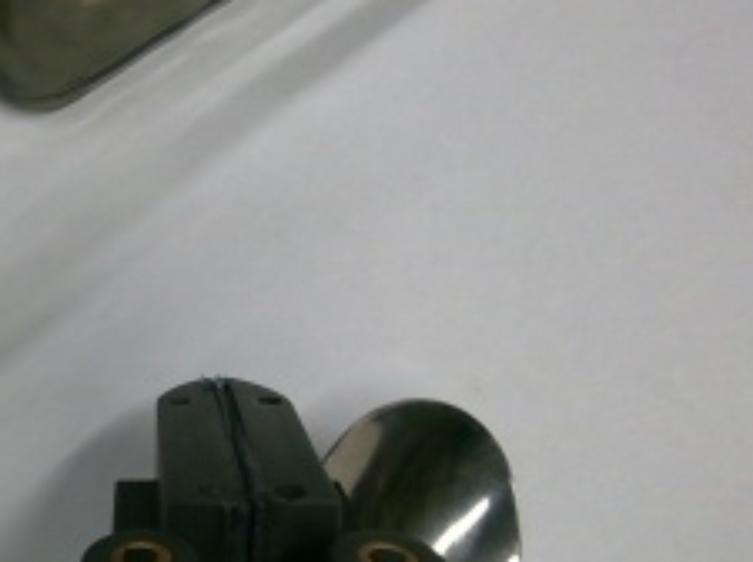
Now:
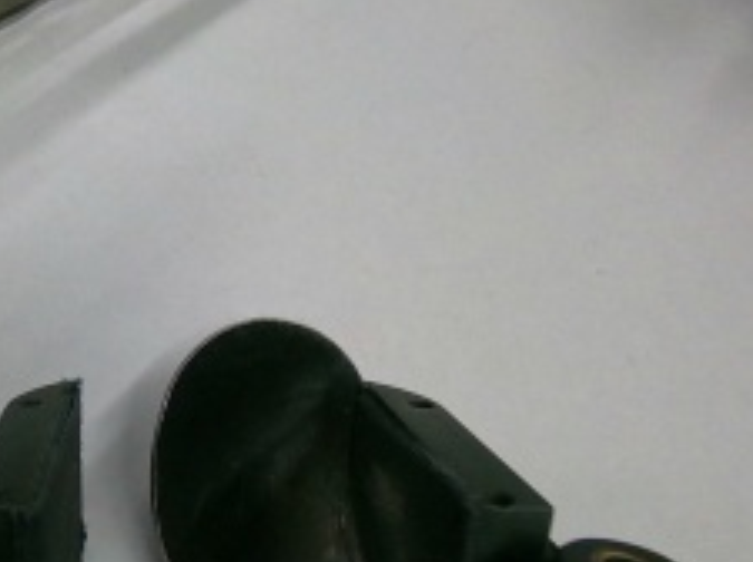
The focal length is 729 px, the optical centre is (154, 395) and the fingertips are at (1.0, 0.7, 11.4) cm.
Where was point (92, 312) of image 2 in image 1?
[244, 364]
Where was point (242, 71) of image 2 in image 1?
[416, 91]
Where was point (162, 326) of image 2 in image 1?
[320, 381]
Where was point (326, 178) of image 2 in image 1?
[508, 215]
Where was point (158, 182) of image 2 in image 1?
[320, 219]
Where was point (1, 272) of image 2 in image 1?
[151, 317]
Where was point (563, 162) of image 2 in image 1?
out of view
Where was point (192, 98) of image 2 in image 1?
[359, 123]
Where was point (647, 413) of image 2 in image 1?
out of view
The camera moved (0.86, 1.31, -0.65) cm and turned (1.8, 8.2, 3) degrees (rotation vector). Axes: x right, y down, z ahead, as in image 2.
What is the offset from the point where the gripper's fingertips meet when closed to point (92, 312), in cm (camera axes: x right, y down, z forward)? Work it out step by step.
In image 1: (244, 364)
Lens distortion: small
With the camera's turn undone = (244, 364) rotated by (-1.8, -8.2, -3) degrees = (138, 385)
Disparity in y = 385 − 312 = 73 px
Pixels from centre = 385 − 395 = -10 px
Depth = (focal length × move down − pixels from centre × move ahead) / disparity = (729 × 1.31 − (-10) × (-0.65)) / 73 = (954.99 − 6.5) / 73 = 948.49 / 73 = 13.0 cm
Right of the camera = (x − centre x) × depth / focal length = (92 − 154) × 13.0 / 729 = -1.1 cm
Down from the camera = (y − centre y) × depth / focal length = (312 − 395) × 13.0 / 729 = -1.5 cm
From the fingertips = (right, down, depth) − fingertips = (-1.1, -1.5, 13.0) − (1.0, 0.7, 11.4) = (-2.1, -2.2, 1.6) cm
Between the fingers? no
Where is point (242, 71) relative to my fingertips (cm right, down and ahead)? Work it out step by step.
In image 1: (416, 91)
Lens distortion: small
With the camera's turn undone = (416, 91) rotated by (-1.8, -8.2, -3) degrees = (286, 118)
Disparity in y = 118 − 71 = 47 px
Pixels from centre = 118 − 395 = -277 px
Depth = (focal length × move down − pixels from centre × move ahead) / disparity = (729 × 1.31 − (-277) × (-0.65)) / 47 = (954.99 − 180.05) / 47 = 774.94 / 47 = 16.5 cm
Right of the camera = (x − centre x) × depth / focal length = (242 − 154) × 16.5 / 729 = 2.0 cm
Down from the camera = (y − centre y) × depth / focal length = (71 − 395) × 16.5 / 729 = -7.3 cm
From the fingertips = (right, down, depth) − fingertips = (2.0, -7.3, 16.5) − (1.0, 0.7, 11.4) = (1.0, -8.0, 5.1) cm
Between the fingers? no
